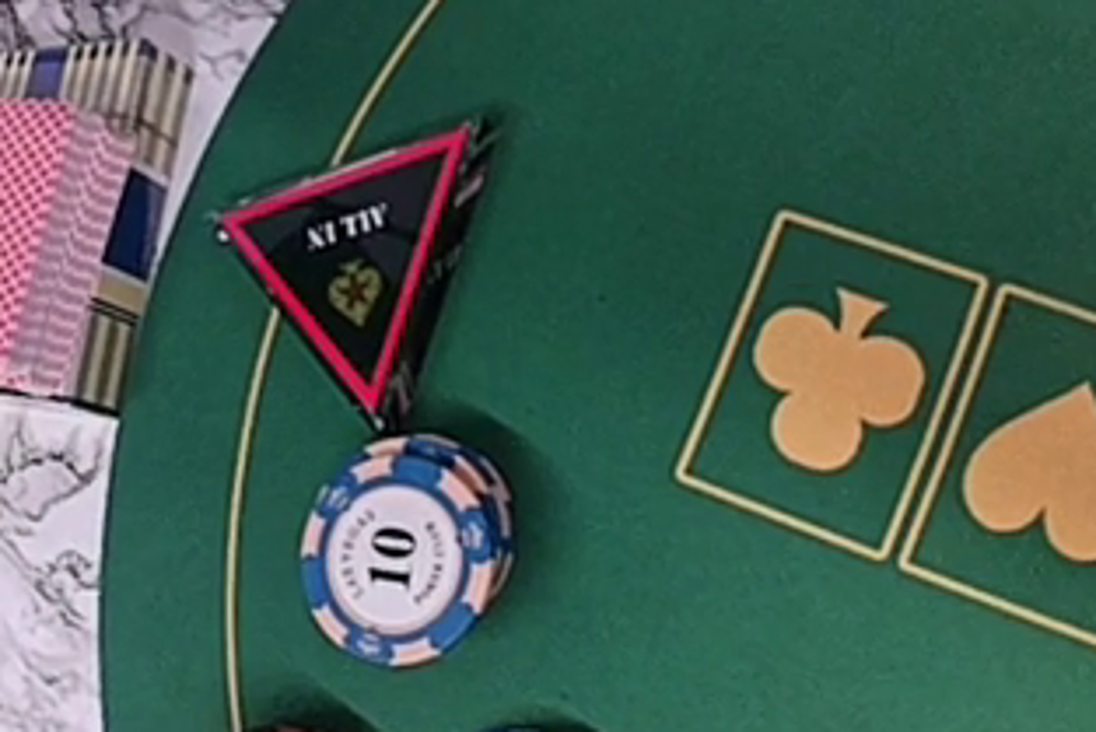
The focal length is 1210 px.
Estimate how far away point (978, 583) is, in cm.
19.7
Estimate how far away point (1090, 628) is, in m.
0.19
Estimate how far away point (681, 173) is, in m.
0.24
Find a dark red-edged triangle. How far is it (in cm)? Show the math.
Location: (355, 246)
Edges: (347, 168), (419, 373)
Apparent size = √((419 - 347)² + (373 - 168)²) = 217 px
Real size ≈ 4.6 cm
Distance = focal length × real size / apparent size = 1210 × 4.6 / 217 = 25.6 cm
